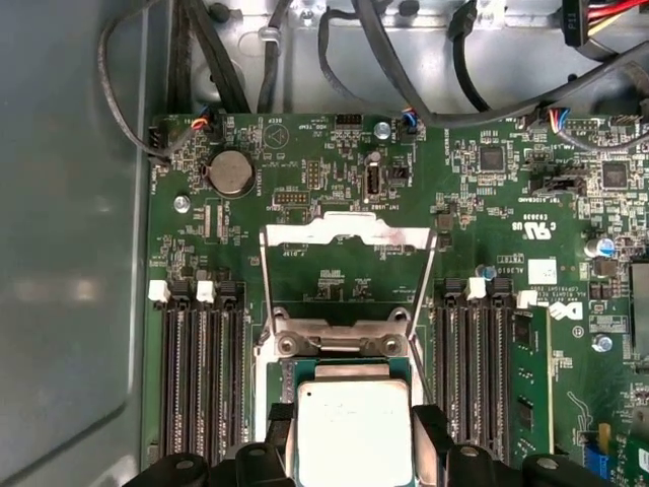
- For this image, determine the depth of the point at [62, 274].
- About 13.3 centimetres from the camera.
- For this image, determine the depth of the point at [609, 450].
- About 16.7 centimetres from the camera.
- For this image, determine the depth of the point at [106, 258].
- About 16.1 centimetres from the camera.
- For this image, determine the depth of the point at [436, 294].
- About 18.4 centimetres from the camera.
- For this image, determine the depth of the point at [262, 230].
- About 18.5 centimetres from the camera.
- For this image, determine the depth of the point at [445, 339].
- About 18.1 centimetres from the camera.
